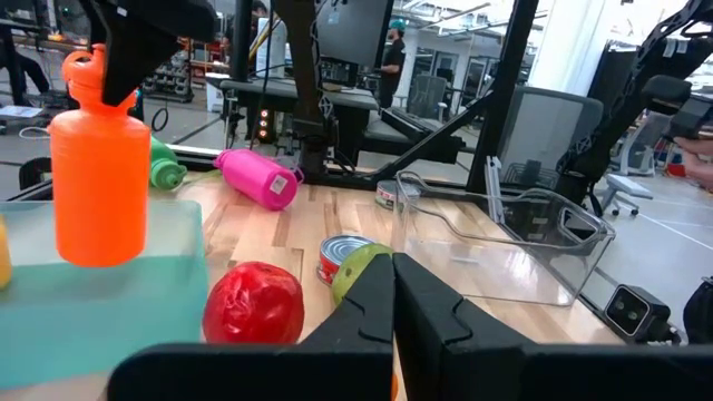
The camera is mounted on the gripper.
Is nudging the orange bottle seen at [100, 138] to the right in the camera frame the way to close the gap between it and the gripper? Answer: Yes.
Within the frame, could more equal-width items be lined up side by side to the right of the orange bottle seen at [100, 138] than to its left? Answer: Yes.
